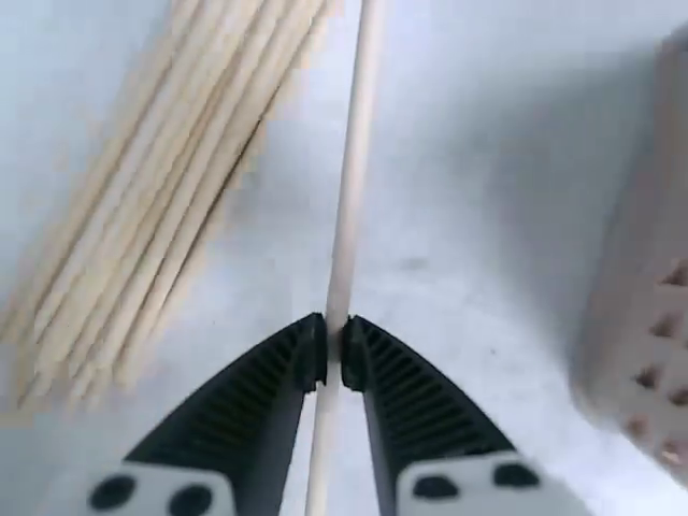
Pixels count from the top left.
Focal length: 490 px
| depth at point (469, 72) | 0.17 metres. |
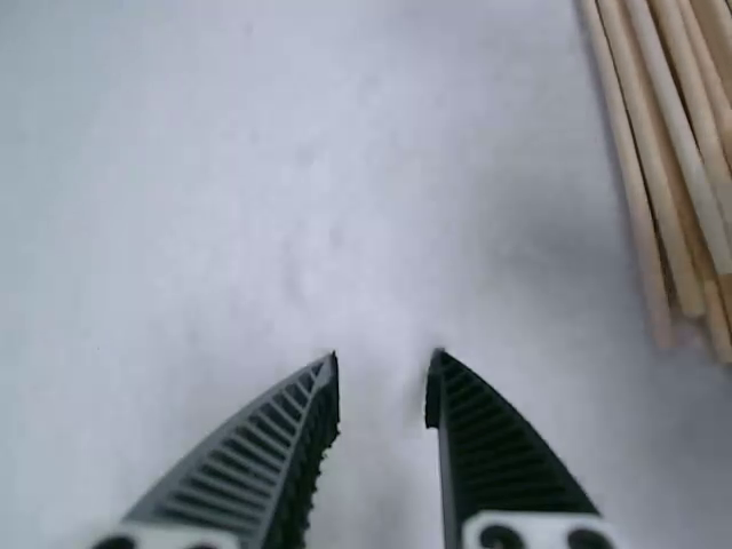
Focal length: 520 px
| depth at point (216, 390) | 0.17 metres. |
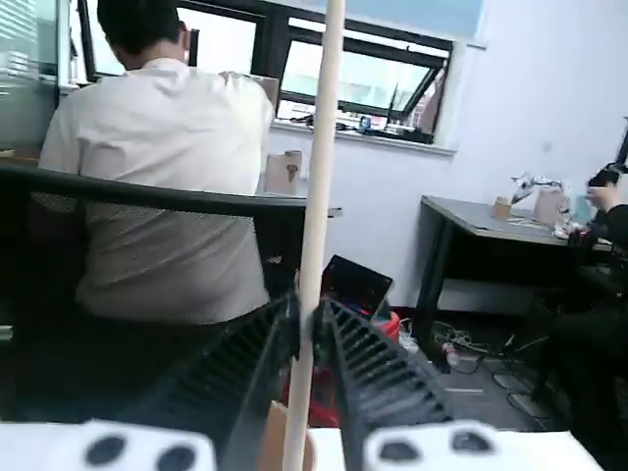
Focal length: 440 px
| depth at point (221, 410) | 0.09 metres. |
